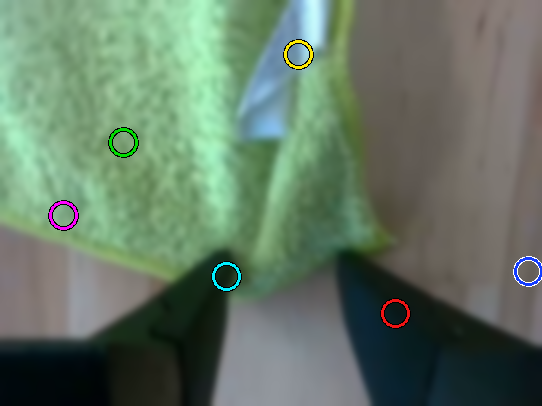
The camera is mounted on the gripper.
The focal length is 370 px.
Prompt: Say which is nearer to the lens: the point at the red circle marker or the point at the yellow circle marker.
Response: point at the red circle marker

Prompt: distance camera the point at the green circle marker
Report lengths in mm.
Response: 101

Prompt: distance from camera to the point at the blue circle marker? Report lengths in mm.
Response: 106

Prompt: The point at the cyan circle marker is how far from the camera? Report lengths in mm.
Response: 91

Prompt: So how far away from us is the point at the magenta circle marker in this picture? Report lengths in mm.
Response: 104

